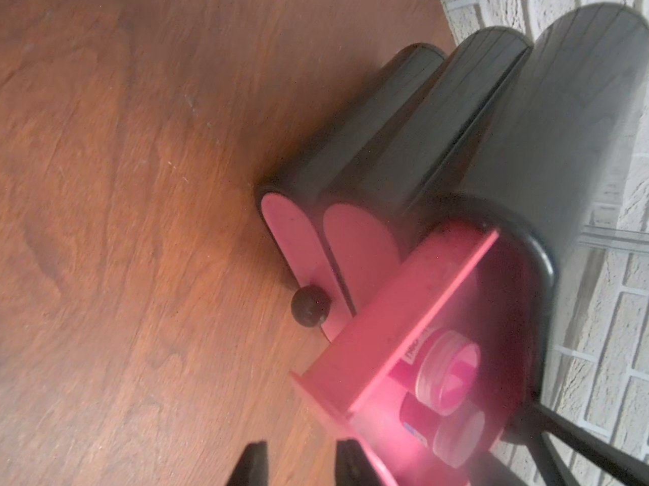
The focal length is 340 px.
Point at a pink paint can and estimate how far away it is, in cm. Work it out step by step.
Pixel: (435, 371)
Edge pixels: (417, 399), (462, 336)
Size in pixels = sqrt((462 - 417)^2 + (399 - 336)^2) = 77 px
True size ≈ 3.3 cm
Distance from the camera = focal length * true size / size in pixels = 340 * 3.3 / 77 = 14.6 cm
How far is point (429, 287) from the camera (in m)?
0.130
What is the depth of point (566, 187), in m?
0.140
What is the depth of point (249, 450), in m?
0.086
